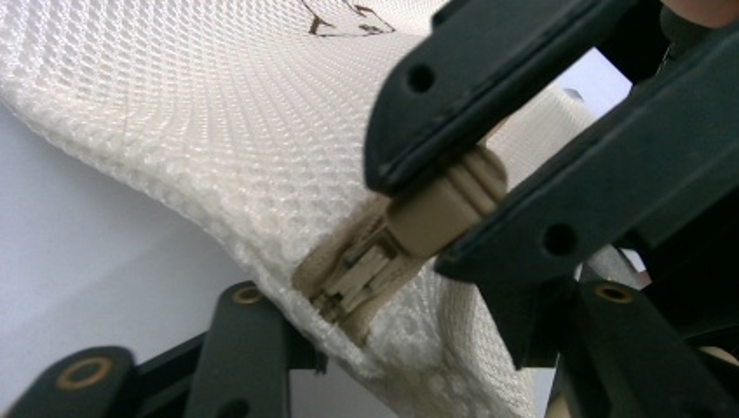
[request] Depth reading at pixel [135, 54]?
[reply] About 9.9 centimetres
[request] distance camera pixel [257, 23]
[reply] About 14.3 centimetres
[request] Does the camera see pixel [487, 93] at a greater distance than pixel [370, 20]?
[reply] No
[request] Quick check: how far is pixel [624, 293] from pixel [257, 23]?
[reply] About 14.5 centimetres
